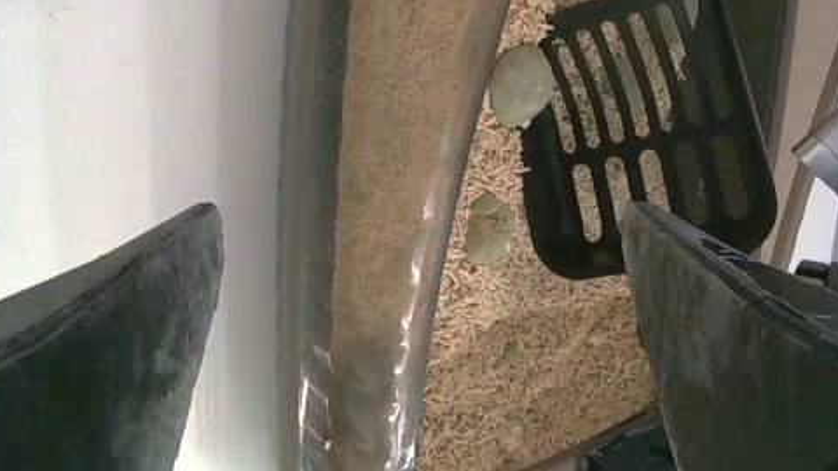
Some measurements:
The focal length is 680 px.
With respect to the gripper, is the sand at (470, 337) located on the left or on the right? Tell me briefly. For alignment with the sand at (470, 337), the direction of travel is right.
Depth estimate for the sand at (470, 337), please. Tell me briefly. The distance from the camera to the sand at (470, 337) is 30.8 centimeters.
